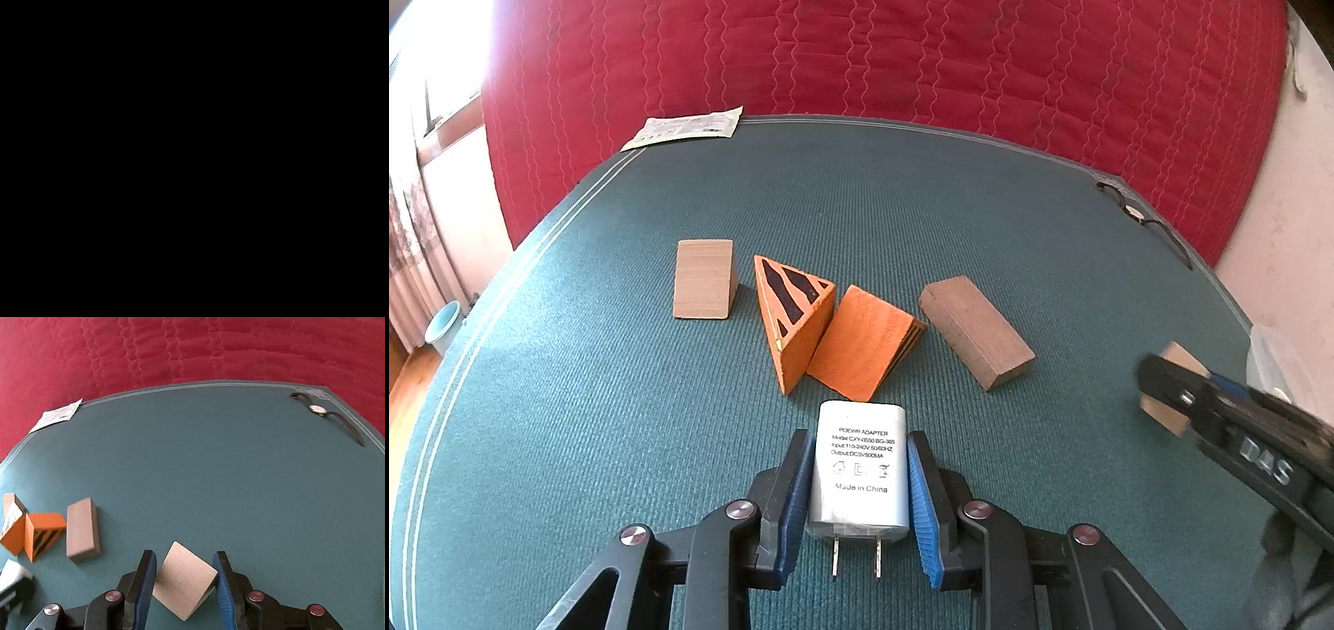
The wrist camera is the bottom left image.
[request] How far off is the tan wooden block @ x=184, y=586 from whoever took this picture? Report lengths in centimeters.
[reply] about 10.0 cm
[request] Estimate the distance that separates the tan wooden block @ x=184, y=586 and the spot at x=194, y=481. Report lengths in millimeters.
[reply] about 116 mm
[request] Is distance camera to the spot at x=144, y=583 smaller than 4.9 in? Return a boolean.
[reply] true
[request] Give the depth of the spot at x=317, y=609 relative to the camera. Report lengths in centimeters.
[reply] about 5.9 cm
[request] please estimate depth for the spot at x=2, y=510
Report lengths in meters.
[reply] about 0.209 m
